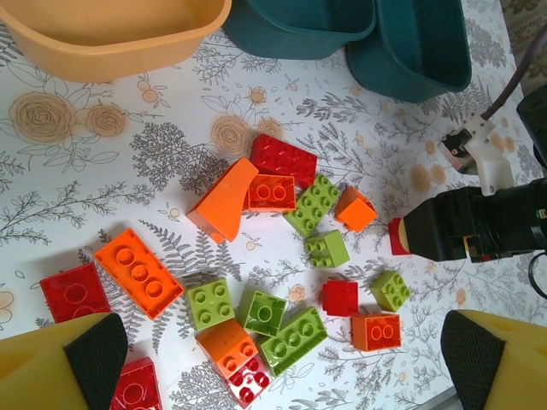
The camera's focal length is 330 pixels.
**If a hook dragged the orange lego near (126,258) horizontally until it reached the nearer side edge of the picture, would it move left or right?**
Left.

**Which piece, left or right, would the orange lego near (126,258) land in if the picture were sliced top to bottom at a point between the green lego near (320,196) and the orange lego near (126,258)?**
Left.

